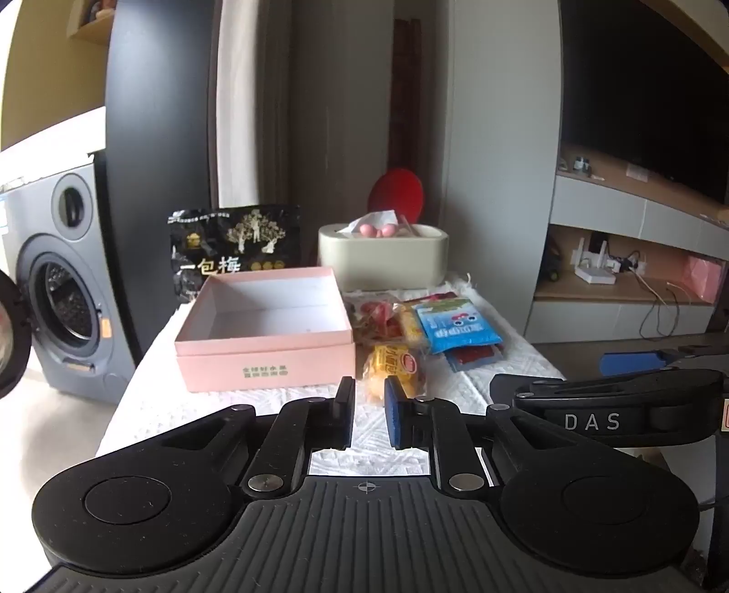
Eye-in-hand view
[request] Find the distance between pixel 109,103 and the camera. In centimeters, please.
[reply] 55.5 centimeters
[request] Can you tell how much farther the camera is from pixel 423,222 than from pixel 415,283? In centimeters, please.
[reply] 67.0 centimeters
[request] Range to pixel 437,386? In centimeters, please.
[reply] 38.0 centimeters
